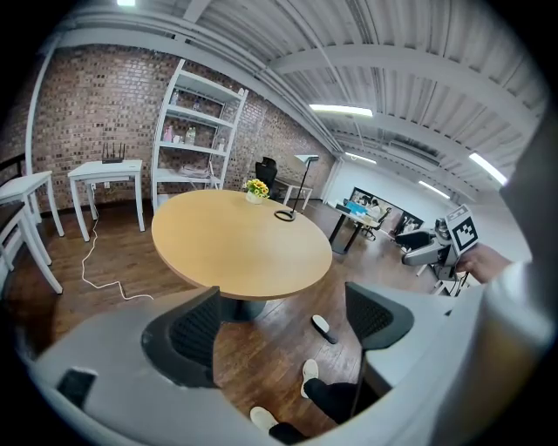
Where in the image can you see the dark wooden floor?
(254, 353)

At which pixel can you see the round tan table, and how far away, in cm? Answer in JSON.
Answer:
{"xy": [240, 239], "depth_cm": 56.9}

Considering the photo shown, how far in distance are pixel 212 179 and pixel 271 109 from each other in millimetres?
2234

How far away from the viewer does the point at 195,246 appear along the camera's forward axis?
0.436 metres

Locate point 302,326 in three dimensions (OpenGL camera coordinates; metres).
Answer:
(0.185, -0.946, -0.975)

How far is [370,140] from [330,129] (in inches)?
60.20

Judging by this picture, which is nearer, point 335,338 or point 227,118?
point 335,338

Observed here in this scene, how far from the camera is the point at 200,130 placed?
1.801 meters

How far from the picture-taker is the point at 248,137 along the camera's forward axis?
2561 millimetres

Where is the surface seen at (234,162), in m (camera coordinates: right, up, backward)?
(-1.030, 1.266, -2.652)

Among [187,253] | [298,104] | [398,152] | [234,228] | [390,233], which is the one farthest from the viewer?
[390,233]

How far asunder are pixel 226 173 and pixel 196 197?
7.012 ft

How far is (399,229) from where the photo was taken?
15.692ft

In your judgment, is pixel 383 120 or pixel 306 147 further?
pixel 306 147

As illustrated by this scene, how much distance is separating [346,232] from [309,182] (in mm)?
2675

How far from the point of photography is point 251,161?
9.679 feet

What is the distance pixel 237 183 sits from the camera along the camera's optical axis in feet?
9.751

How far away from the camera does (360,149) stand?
16.262 feet

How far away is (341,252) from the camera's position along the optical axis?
7.984ft
